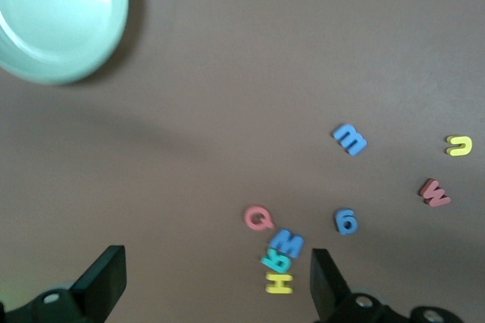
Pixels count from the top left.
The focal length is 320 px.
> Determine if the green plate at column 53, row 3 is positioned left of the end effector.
Yes
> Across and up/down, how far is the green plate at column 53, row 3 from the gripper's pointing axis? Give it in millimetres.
Left: 206 millimetres / up: 209 millimetres
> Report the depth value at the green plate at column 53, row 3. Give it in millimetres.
362 millimetres
